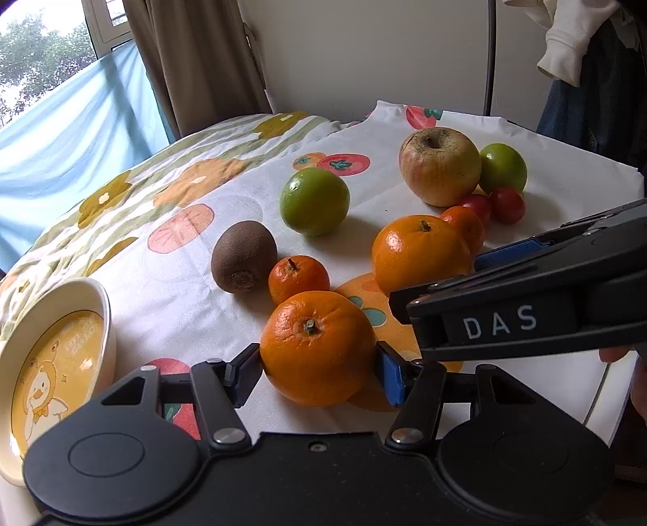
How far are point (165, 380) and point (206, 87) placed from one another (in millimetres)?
1511

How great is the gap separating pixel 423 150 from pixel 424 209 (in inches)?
2.13

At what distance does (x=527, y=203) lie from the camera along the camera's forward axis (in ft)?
0.769

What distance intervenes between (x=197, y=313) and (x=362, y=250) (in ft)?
0.434

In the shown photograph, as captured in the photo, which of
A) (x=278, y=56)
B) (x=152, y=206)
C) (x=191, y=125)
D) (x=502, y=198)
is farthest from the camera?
(x=191, y=125)

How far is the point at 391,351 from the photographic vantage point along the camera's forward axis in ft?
0.416

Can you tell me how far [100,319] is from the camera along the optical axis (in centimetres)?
20.9

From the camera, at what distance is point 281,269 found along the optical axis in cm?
18.5

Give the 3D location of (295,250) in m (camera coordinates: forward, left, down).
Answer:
(0.239, 0.018, -0.024)

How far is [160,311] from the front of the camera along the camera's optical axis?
218 mm

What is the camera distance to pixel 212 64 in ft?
3.646

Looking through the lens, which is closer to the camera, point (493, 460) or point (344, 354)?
point (493, 460)

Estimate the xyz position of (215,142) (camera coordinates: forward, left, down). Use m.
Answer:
(0.980, 0.377, -0.507)

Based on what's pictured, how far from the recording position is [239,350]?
0.183 meters

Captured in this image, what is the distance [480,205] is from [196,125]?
1445 millimetres

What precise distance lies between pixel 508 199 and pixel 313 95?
116.7 centimetres

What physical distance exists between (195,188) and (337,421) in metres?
0.779

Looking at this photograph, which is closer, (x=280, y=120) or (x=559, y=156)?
(x=559, y=156)

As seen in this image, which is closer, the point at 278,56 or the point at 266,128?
the point at 266,128

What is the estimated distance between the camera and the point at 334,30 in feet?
2.609

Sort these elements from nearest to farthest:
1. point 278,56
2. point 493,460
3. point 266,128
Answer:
point 493,460
point 266,128
point 278,56

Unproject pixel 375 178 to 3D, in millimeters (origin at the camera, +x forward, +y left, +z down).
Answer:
(295, -59, -105)

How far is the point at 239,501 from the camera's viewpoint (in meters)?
0.042
